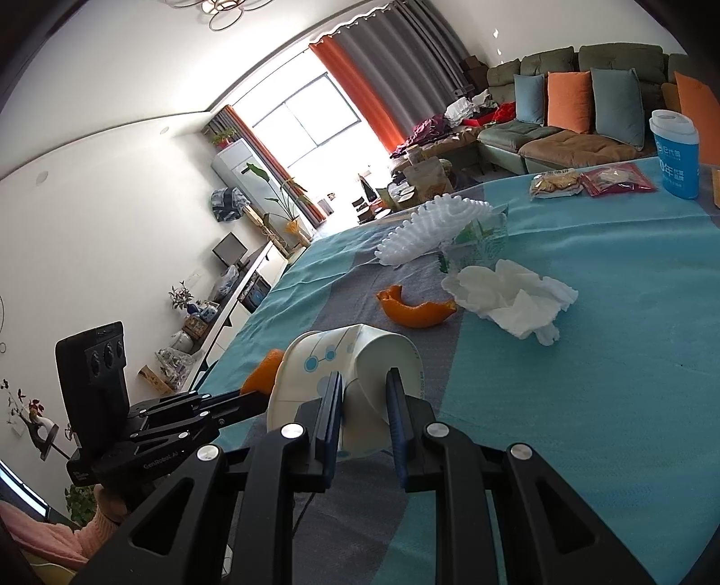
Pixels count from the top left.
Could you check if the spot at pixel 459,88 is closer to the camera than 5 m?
yes
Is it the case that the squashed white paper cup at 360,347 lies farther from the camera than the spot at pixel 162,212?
no
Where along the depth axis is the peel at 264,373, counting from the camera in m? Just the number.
0.2
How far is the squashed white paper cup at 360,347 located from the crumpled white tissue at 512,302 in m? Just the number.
0.1
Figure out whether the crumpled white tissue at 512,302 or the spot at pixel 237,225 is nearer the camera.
crumpled white tissue at 512,302
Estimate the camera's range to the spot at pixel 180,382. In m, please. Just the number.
1.6
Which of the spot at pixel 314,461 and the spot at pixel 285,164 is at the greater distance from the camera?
spot at pixel 285,164
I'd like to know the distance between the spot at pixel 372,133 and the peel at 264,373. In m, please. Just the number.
3.8
